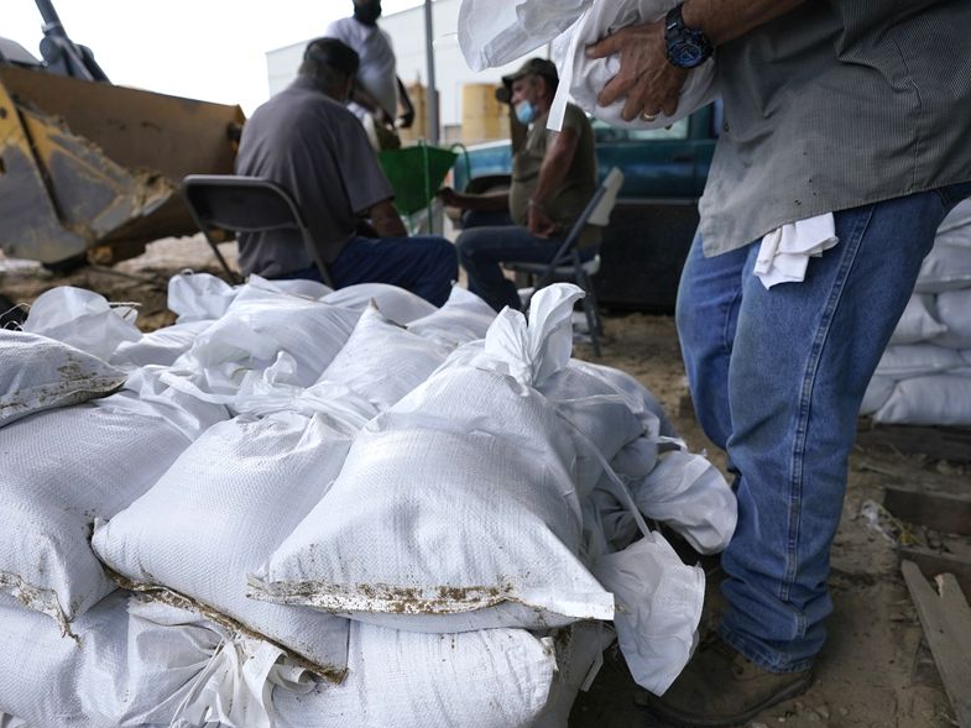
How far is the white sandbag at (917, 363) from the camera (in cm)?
217.6
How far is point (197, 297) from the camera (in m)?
1.84
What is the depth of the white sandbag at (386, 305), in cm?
182.4
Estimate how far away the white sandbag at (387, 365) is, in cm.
126.9
